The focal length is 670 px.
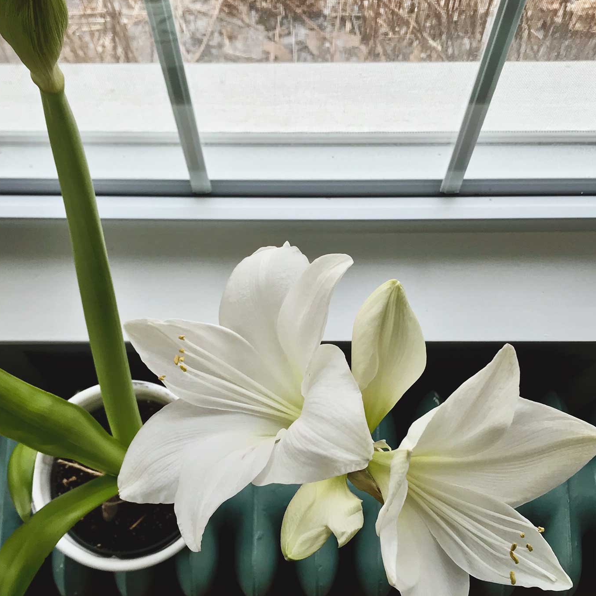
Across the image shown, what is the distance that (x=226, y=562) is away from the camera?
1086 mm

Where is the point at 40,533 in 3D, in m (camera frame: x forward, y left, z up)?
(0.56, 0.22, -0.20)

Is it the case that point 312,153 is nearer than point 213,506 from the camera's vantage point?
No

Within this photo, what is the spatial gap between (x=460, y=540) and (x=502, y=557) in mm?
27

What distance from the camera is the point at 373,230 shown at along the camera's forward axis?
2.93 ft

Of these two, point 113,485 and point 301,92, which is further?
point 301,92

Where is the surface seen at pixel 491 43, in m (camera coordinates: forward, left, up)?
(0.71, -0.20, 0.27)

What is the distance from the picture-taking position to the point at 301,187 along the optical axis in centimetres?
89

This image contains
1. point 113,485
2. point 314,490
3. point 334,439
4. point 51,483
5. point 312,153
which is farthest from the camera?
point 312,153

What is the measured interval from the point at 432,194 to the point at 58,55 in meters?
0.56

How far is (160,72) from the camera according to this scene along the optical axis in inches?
30.2

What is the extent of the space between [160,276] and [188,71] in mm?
261

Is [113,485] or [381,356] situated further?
[113,485]

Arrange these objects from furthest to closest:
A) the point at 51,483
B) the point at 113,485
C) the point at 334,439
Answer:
the point at 51,483 → the point at 113,485 → the point at 334,439

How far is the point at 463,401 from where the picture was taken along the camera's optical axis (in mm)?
381

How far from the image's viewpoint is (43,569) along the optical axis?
112cm

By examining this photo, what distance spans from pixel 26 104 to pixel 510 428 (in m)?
0.70

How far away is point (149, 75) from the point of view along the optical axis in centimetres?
77

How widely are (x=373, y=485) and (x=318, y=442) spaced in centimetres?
9

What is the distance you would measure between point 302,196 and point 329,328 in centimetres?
18

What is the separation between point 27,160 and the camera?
2.94ft

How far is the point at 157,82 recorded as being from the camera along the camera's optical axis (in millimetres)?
781

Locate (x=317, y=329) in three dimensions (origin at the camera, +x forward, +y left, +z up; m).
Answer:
(0.41, -0.01, -0.02)
